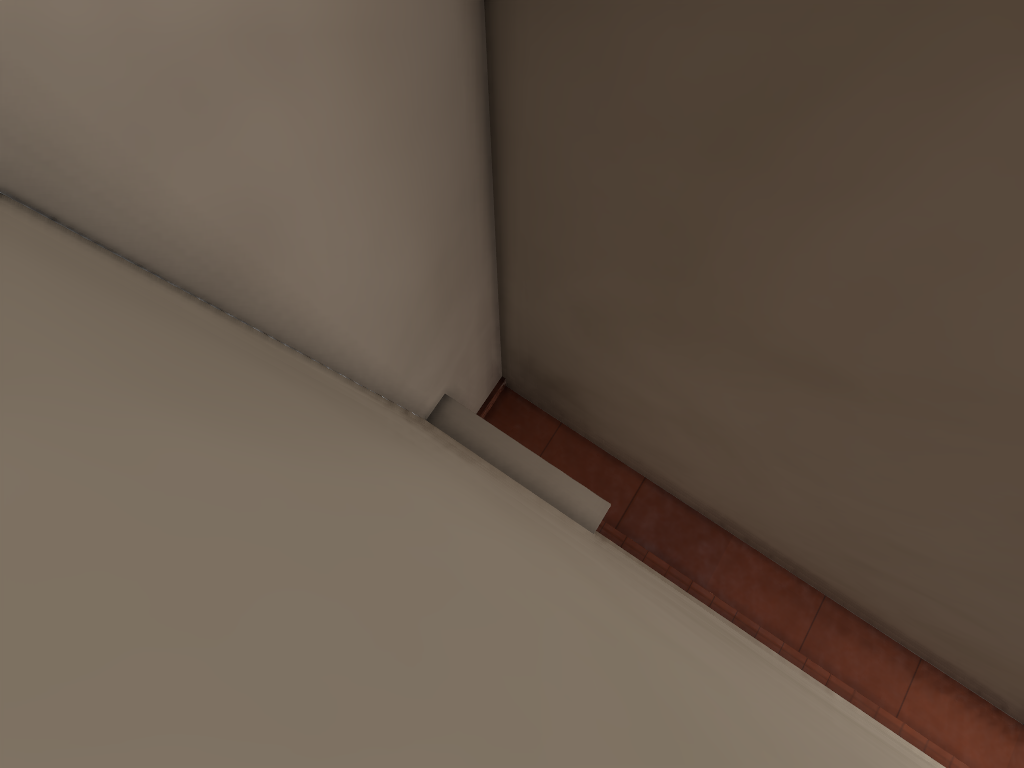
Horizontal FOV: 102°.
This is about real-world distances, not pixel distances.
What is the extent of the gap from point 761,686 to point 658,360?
1.840 ft

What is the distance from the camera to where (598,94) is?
0.349 meters

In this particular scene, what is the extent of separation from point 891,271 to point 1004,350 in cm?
11.3

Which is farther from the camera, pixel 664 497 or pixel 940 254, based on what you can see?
pixel 664 497

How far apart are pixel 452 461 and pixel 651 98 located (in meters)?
0.327

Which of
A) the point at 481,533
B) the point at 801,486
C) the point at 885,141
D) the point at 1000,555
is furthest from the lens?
the point at 801,486

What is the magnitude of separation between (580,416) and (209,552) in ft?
5.071

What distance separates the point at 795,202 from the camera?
0.330m

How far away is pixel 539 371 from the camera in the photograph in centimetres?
131.9

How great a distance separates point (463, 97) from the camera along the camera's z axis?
38.7 centimetres

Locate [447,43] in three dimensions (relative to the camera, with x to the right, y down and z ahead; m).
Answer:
(-0.051, -0.270, 0.328)

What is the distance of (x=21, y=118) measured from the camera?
0.154 metres

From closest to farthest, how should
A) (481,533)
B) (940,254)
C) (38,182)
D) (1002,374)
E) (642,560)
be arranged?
(481,533), (38,182), (940,254), (1002,374), (642,560)

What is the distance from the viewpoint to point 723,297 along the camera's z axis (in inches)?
18.97

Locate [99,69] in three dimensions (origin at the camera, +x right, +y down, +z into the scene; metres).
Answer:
(-0.164, -0.125, 0.164)

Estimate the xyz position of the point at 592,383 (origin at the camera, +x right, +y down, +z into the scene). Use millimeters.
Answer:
(212, -1, 1092)

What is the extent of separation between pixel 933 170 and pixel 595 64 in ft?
0.791

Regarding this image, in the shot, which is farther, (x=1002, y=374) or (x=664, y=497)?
(x=664, y=497)

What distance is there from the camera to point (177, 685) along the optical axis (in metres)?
0.026

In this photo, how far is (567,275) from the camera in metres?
0.657

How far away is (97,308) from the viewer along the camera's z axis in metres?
0.095

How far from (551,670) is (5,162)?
25.3 centimetres

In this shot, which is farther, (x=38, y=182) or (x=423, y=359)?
(x=423, y=359)
